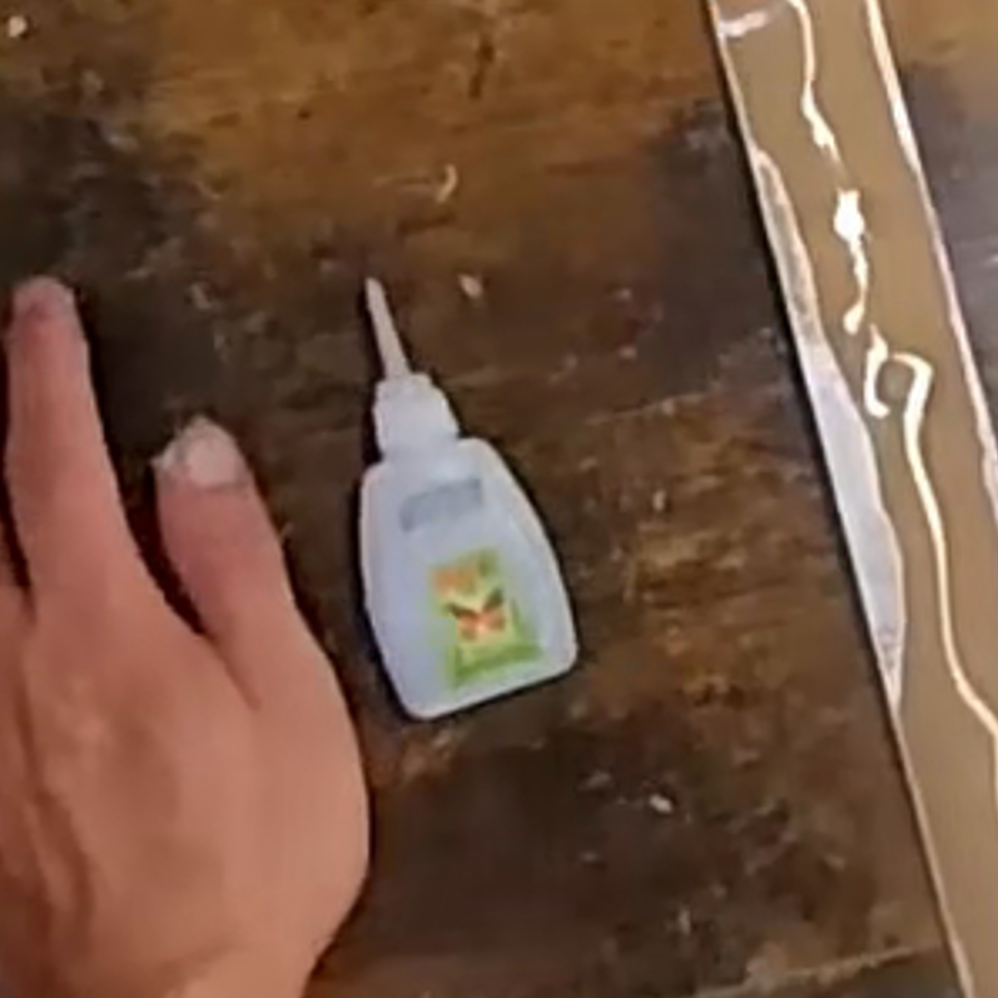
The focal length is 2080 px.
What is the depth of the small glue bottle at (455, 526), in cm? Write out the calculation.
Edges: (367, 280), (507, 698)
Actual size ≈ 9.9 cm
Size in the image = √((507 − 367)² + (698 − 280)²) = 441 px
Depth = focal length × actual size / size in the image = 2080 × 9.9 / 441 = 46.7 cm
